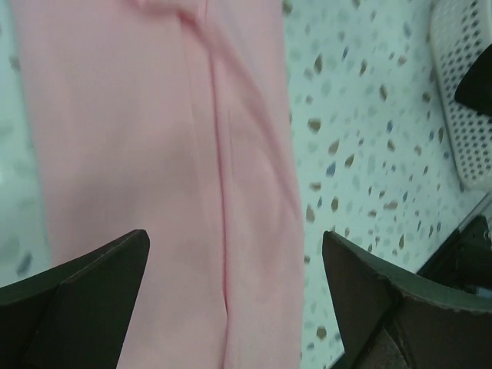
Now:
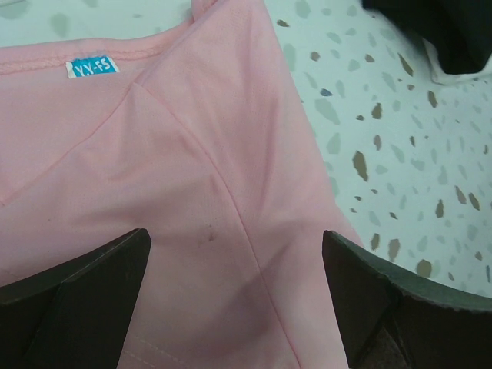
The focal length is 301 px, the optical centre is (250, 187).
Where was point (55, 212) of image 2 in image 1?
out of view
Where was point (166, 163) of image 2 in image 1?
out of view
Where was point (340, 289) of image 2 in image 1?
on the gripper
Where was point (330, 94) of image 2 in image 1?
out of view
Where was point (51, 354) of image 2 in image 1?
on the gripper
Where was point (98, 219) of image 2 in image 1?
out of view
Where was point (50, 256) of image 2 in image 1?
out of view
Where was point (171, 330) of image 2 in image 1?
out of view
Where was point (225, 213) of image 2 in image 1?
out of view
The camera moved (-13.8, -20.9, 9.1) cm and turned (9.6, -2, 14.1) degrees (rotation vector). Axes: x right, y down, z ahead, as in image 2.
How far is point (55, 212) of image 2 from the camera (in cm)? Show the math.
Same point in image 1: out of view, so can't triangulate
Estimated depth ≈ 13.5 cm
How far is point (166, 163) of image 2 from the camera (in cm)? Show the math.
Same point in image 1: out of view, so can't triangulate
Estimated depth ≈ 16.0 cm
